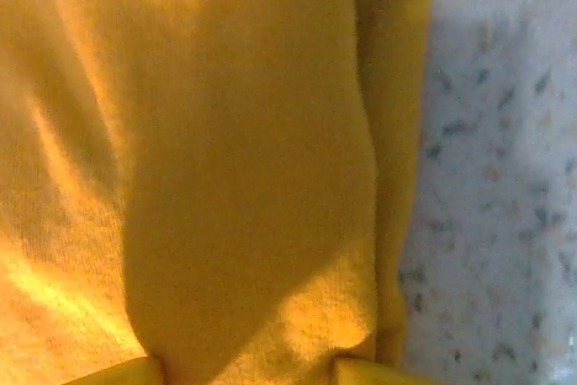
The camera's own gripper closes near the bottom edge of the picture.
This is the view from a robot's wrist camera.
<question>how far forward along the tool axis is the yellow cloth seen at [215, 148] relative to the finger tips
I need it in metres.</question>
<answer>Estimated 0.012m.</answer>
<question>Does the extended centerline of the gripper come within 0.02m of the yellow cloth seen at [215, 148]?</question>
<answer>No.</answer>
